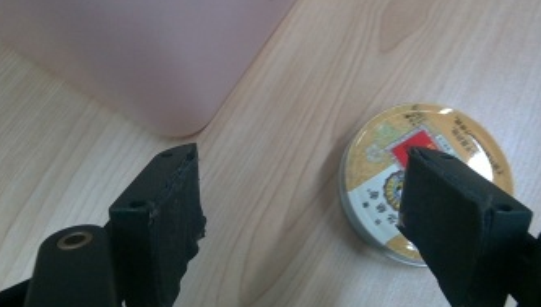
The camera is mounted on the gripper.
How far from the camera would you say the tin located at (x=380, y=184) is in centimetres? 14.7
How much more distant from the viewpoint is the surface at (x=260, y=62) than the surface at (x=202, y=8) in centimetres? 7.6
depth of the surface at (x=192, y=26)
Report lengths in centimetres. 12.0
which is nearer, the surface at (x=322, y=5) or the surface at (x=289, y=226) surface at (x=289, y=226)
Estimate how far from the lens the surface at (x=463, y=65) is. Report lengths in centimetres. 18.9
